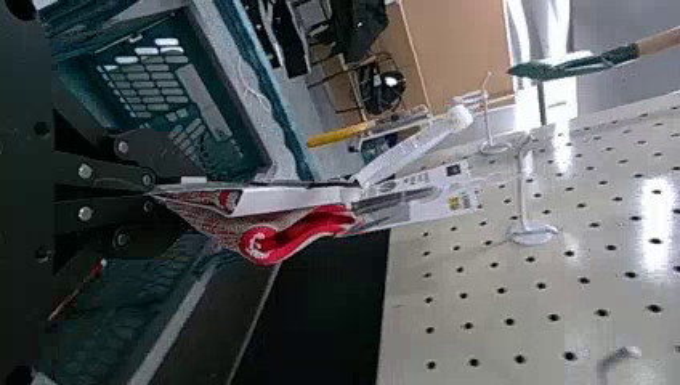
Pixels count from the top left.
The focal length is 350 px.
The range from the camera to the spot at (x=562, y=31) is 345.7 centimetres.
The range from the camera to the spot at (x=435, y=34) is 298.3 centimetres.
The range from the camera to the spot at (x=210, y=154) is 41.7 centimetres.
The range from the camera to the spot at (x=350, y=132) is 45.1 centimetres.
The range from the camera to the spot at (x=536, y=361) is 22.1 centimetres.
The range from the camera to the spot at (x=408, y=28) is 298.4 centimetres.
